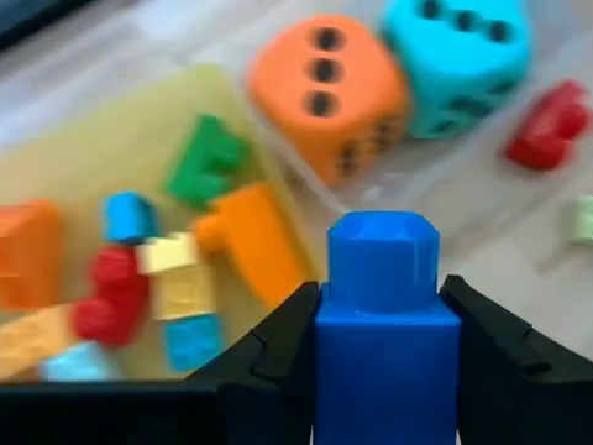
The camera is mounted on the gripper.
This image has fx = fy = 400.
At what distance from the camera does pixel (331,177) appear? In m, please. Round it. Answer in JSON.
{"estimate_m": 0.27}
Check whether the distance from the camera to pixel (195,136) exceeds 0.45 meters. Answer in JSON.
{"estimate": false}
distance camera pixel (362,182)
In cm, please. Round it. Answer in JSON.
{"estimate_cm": 30}
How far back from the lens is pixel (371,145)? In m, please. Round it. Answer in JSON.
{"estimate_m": 0.27}
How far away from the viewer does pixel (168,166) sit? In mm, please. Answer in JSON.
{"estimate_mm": 322}
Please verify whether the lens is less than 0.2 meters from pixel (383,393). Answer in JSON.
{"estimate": true}
